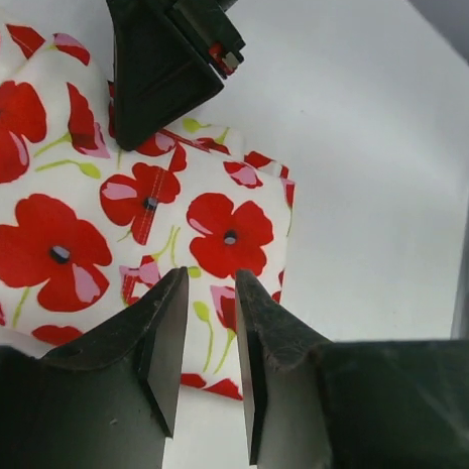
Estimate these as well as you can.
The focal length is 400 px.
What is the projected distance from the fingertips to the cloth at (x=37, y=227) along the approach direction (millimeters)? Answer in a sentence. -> Along where the gripper points, the separation between its tips and the cloth at (x=37, y=227) is 54 millimeters.
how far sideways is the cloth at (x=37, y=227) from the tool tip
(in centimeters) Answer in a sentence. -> To be in line with the cloth at (x=37, y=227), the fingertips should slide 10 centimeters left.
